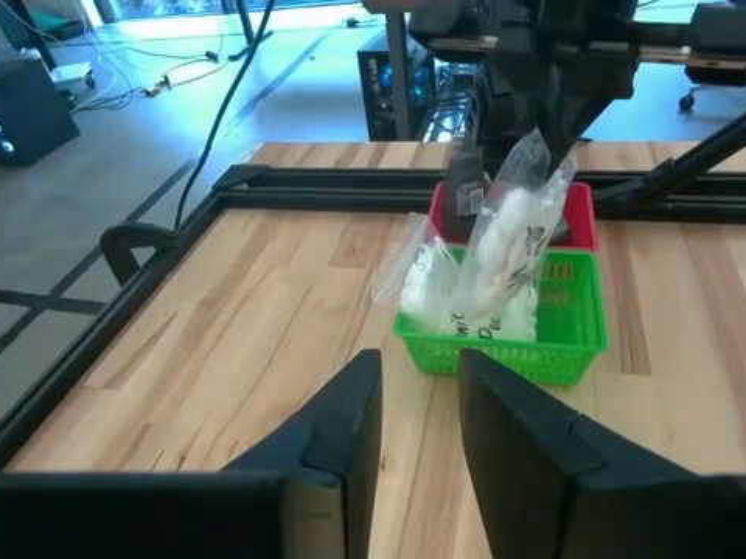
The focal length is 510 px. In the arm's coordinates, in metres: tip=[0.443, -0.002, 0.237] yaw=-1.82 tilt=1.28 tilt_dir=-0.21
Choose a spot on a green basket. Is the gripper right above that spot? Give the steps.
Green basket: pixel (552, 359)
Going straight down, the gripper lands: below the image
Offset right in the image ≈ 0.088 m
Offset up in the image ≈ 0.183 m
Image right, in the arm's axes = (cos(yaw), sin(yaw)) = (cos(-1.82), sin(-1.82)) = (-0.247, -0.969)
Image up, in the arm's axes = (-sin(yaw), cos(yaw)) = (0.969, -0.247)
Move = offset right × image right + offset up × image up = 0.088 × (-0.247, -0.969) + 0.183 × (0.969, -0.247) = (0.156, -0.130) m
New position = tip + move = (0.443, -0.002) + (0.156, -0.130) = (0.599, -0.132) m
Distance to move = √(0.156² + (-0.130)²) = 0.203 m
Lined up (within 0.02 m)? 0.203 ≥ 0.02, so no
